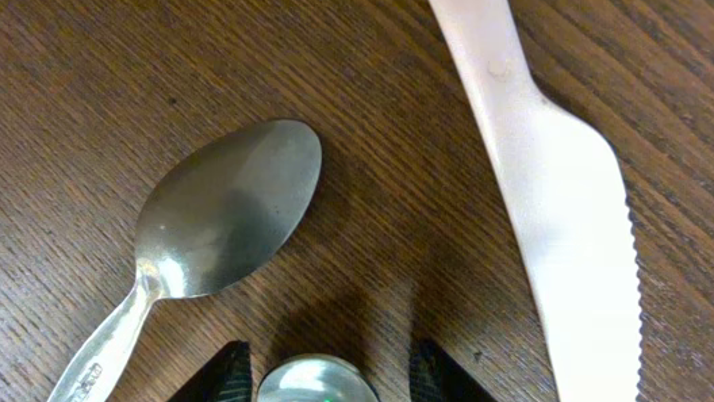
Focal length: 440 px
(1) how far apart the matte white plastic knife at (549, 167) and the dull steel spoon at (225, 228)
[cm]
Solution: approx 6.6 centimetres
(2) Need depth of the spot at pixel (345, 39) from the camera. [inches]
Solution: That's 3.6 inches.
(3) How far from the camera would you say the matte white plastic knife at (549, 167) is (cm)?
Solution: I'd say 9.0 centimetres.
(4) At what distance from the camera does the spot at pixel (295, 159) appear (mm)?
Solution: I'd say 91 millimetres.
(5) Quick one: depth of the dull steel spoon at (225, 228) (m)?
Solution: Roughly 0.085 metres from the viewpoint.
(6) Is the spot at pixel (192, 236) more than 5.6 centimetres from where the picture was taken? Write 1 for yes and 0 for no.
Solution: 1
